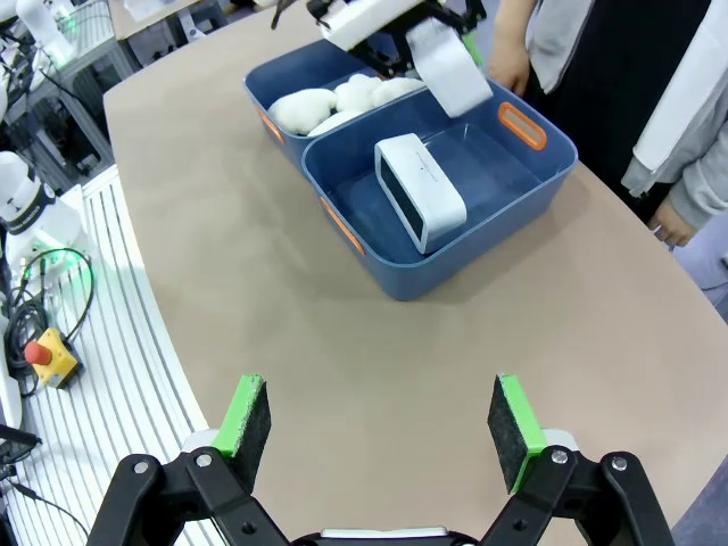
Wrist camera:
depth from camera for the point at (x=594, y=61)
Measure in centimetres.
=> 48.4 centimetres
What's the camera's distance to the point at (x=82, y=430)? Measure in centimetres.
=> 55.5 centimetres
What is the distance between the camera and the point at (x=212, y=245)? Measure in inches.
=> 20.1 inches
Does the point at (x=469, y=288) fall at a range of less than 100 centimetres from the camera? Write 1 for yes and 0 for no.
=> 1
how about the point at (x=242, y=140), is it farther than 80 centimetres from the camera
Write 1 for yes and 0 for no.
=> 0
